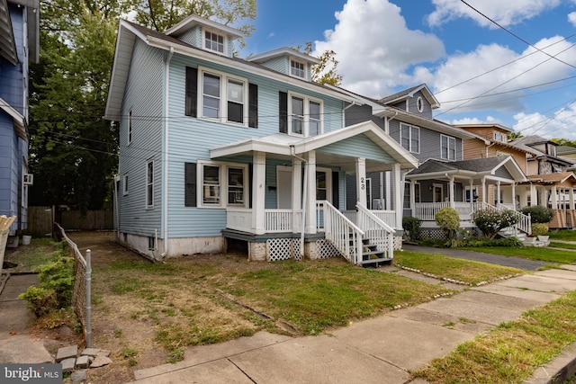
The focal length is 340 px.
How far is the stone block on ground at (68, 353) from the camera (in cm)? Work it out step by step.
Edge pixels: (55, 356), (78, 351)
Actual span ≈ 22.9 cm
Span in pixels = sqrt((78 - 55)^2 + (356 - 351)^2) = 24 px
Depth = focal length * actual span / span in pixels = 340 * 22.9 / 24 = 324.4 cm
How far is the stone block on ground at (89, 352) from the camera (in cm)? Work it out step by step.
Edge pixels: (82, 351), (99, 352)
Actual span ≈ 17.4 cm
Span in pixels = sqrt((99 - 82)^2 + (352 - 351)^2) = 17 px
Depth = focal length * actual span / span in pixels = 340 * 17.4 / 17 = 348.0 cm
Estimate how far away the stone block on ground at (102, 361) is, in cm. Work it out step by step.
Edge pixels: (89, 365), (111, 360)
Actual span ≈ 22.4 cm
Span in pixels = sqrt((111 - 89)^2 + (365 - 360)^2) = 23 px
Depth = focal length * actual span / span in pixels = 340 * 22.4 / 23 = 331.1 cm
